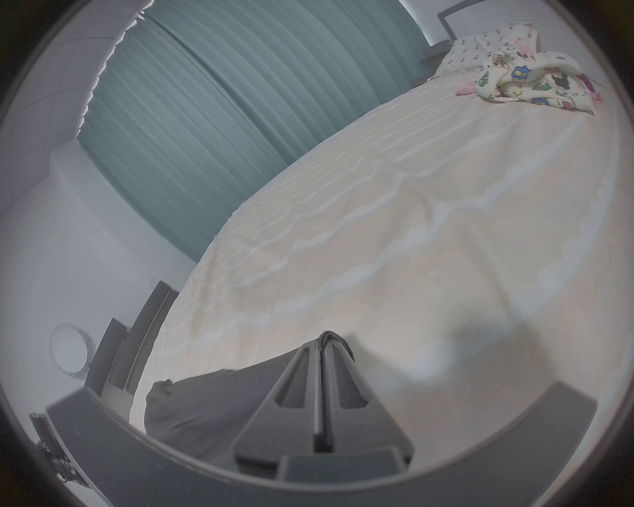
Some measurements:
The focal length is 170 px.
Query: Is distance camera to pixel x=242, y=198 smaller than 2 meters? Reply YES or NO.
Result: YES
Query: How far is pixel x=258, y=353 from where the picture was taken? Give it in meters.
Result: approx. 0.136 meters
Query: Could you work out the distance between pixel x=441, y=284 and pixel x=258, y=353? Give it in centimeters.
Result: approx. 15.2 centimeters
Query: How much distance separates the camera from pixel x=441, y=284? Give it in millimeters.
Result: approx. 85 millimeters
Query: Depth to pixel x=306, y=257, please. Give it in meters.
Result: approx. 0.187 meters
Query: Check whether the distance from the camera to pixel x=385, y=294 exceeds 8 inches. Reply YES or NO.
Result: NO
